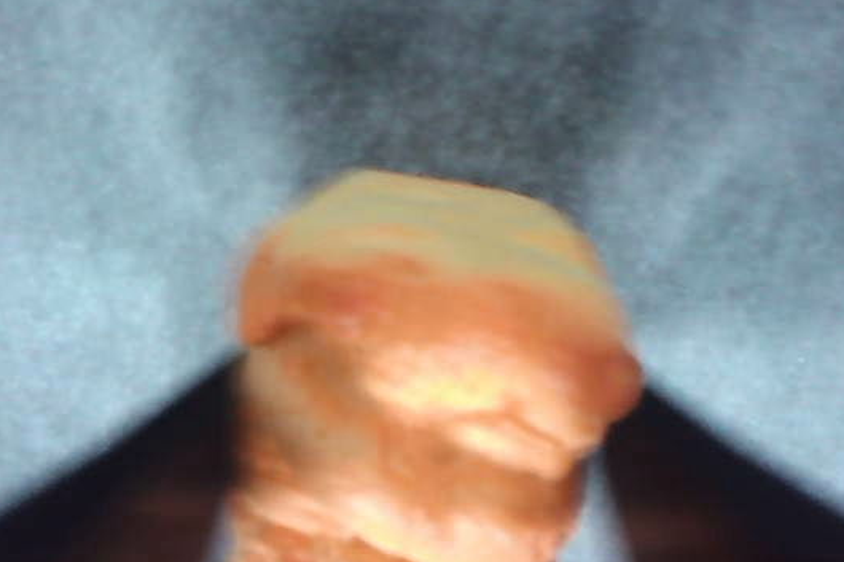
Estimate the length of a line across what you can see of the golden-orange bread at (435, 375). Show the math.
True size ≈ 5.2 cm
Edges: (246, 364), (638, 388)
Size in pixels = √((638 − 246)² + (388 − 364)²) = 393 px
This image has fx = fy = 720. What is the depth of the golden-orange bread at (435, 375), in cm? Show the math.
Distance from the camera = focal length × true size / size in pixels = 720 × 5.2 / 393 = 9.5 cm
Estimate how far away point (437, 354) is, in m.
0.094
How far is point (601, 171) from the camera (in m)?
0.123
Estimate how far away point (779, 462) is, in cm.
14.7
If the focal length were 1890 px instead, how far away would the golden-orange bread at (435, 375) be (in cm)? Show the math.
Distance from the camera = focal length × true size / size in pixels = 1890 × 5.2 / 393 = 25.0 cm
